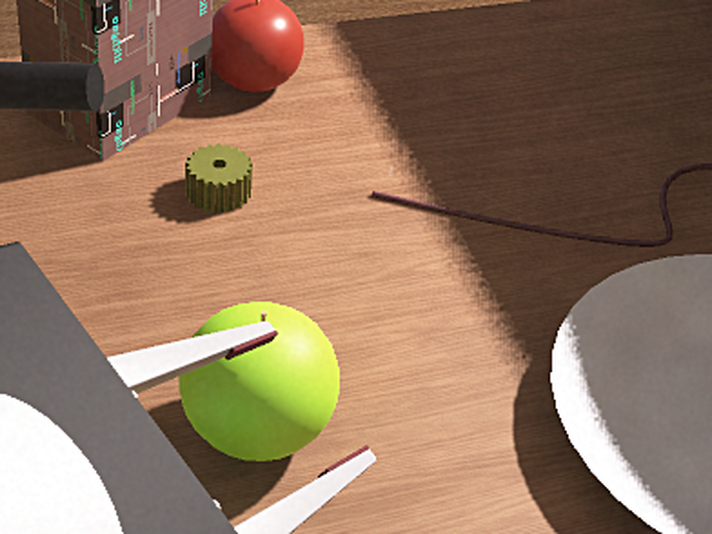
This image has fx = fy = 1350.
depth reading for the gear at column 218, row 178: 75.6 cm.
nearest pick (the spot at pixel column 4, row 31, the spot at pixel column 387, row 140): The spot at pixel column 387, row 140.
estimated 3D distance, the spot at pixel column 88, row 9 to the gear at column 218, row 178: 11.6 cm.
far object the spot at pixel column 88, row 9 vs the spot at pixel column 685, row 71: The spot at pixel column 685, row 71.
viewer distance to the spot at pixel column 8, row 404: 27.9 cm.
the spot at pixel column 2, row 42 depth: 240.5 cm.
